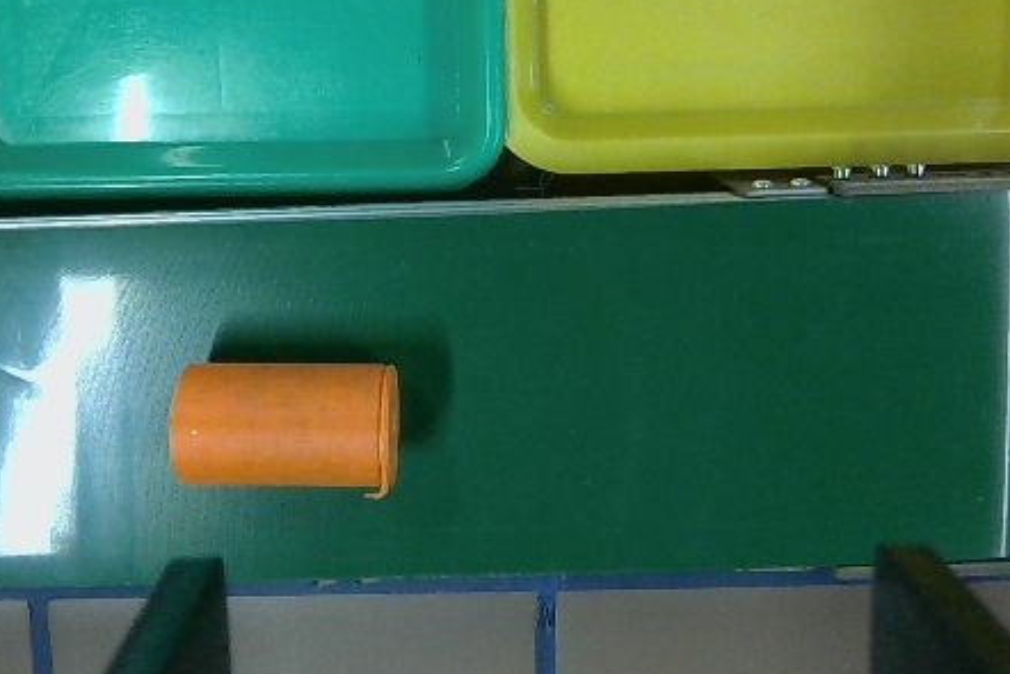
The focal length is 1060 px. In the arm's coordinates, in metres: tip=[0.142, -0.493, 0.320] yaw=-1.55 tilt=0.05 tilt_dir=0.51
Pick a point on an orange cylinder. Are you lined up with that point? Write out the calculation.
Orange cylinder: at (247, 421)
Going straight down, the gripper lands at: (511, 292)
Offset right in the image ≈ -0.101 m
Offset up in the image ≈ -0.043 m
Image right, in the arm's axes = (cos(yaw), sin(yaw)) = (cos(-1.55), sin(-1.55)) = (0.021, -1.000)
Image up, in the arm's axes = (-sin(yaw), cos(yaw)) = (1.000, 0.021)
Move = offset right × image right + offset up × image up = -0.101 × (0.021, -1.000) + (-0.043) × (1.000, 0.021) = (-0.045, 0.100) m
Goal = tip + move = (0.142, -0.493) + (-0.045, 0.100) = (0.097, -0.393) m
Distance to move = √((-0.045)² + 0.100²) = 0.110 m
Lined up (within 0.02 m)? 0.110 ≥ 0.02, so no
